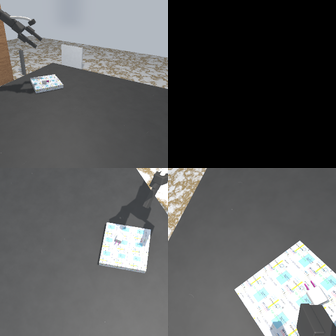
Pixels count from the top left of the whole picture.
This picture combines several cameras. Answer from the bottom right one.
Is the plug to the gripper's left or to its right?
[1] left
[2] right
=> [2] right
